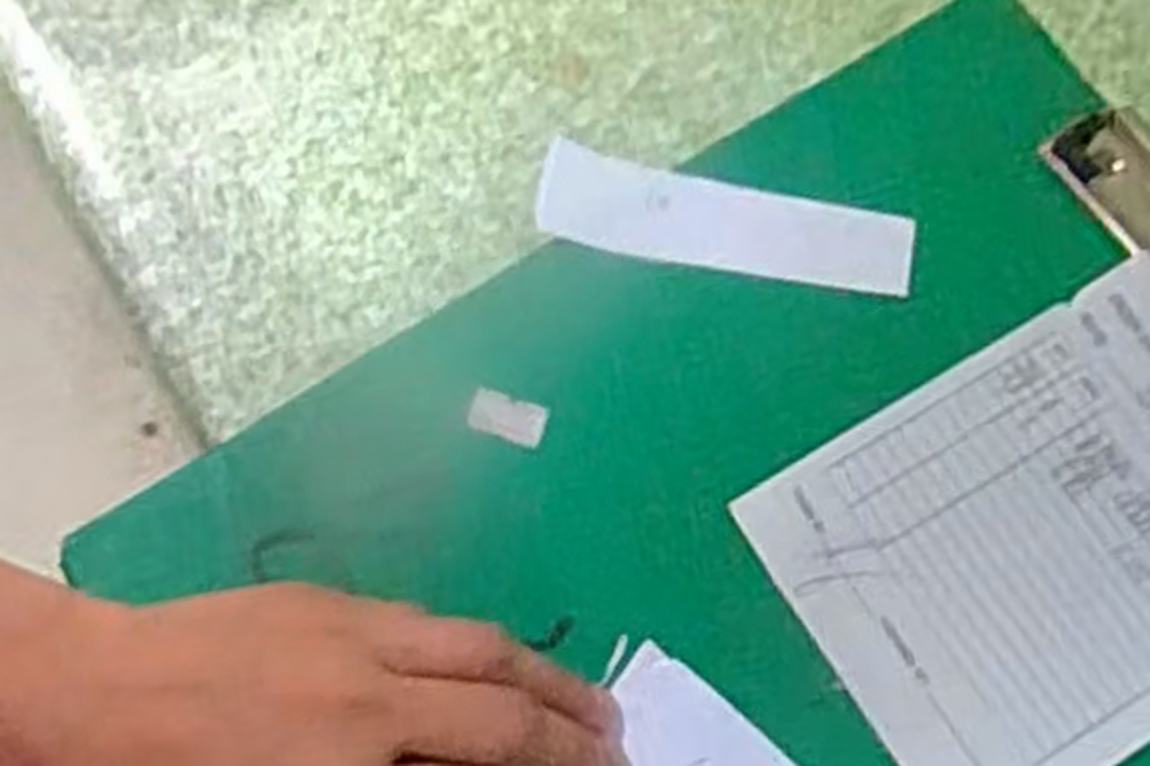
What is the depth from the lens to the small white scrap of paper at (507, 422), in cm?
40.0
